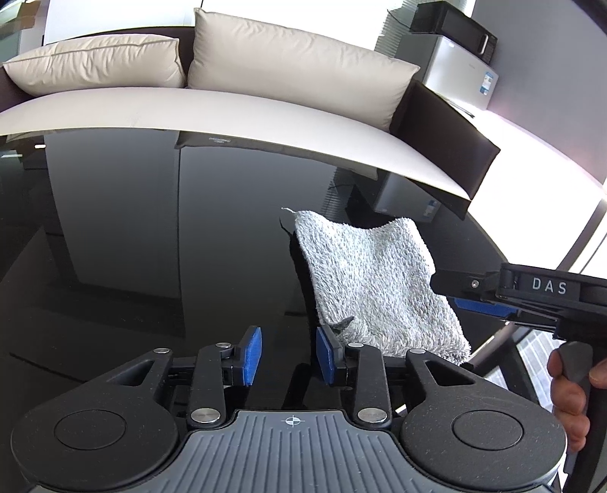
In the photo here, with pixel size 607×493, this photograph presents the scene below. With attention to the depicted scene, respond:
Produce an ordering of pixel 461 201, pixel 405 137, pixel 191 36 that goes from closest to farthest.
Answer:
pixel 461 201 → pixel 191 36 → pixel 405 137

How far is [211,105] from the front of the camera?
28.22 inches

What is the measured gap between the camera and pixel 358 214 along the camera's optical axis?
1.117ft

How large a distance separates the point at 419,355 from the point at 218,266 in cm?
17.4

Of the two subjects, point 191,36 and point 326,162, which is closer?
point 326,162

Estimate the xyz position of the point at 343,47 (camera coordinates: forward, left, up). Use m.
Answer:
(0.893, -0.211, 0.880)

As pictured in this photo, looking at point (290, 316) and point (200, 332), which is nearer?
point (200, 332)

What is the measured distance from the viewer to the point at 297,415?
0.211ft

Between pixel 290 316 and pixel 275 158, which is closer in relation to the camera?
pixel 290 316

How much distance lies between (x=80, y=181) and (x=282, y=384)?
32.9 cm

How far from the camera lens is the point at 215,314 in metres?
0.191

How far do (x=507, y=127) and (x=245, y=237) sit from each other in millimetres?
1558

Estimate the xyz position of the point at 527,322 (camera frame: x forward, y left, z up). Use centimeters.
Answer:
(16.8, -19.2, -4.7)

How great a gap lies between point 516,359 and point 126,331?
0.353m

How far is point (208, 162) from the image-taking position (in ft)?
1.175

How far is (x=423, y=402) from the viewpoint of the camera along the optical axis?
6.3 cm

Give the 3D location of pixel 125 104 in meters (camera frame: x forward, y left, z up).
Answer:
(0.616, 0.476, 0.456)

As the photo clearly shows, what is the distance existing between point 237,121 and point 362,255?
21.41 inches

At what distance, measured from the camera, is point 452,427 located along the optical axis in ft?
0.173

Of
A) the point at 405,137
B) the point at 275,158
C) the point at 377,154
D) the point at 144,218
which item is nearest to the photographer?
the point at 144,218

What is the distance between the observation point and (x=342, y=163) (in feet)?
1.533

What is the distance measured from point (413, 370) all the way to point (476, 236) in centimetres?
43.6

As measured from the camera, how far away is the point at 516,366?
208 mm
